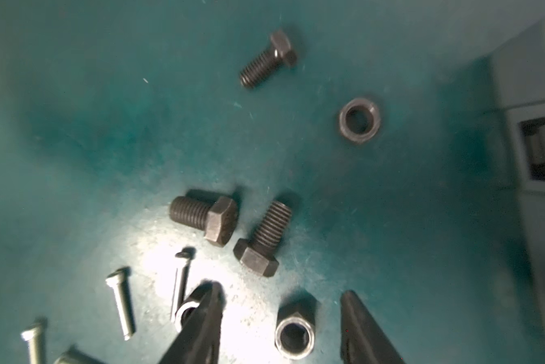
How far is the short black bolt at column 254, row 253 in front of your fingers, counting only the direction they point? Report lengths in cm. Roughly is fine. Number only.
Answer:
4
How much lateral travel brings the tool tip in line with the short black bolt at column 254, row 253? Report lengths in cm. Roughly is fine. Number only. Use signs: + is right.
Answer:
-1
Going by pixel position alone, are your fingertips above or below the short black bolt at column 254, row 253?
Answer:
below
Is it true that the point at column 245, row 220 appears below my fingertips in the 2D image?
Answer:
no
